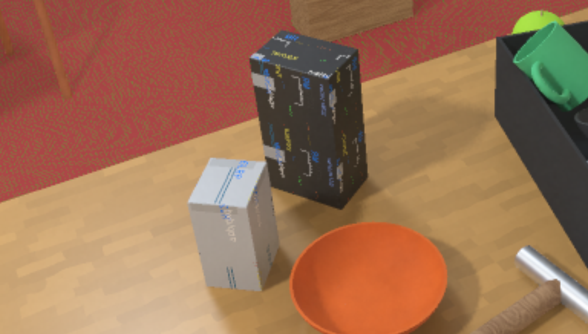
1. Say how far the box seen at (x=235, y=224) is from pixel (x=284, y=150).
15.4 cm or so.
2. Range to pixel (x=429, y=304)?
91.3 cm from the camera.
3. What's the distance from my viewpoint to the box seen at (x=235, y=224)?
About 92.3 cm from the camera.
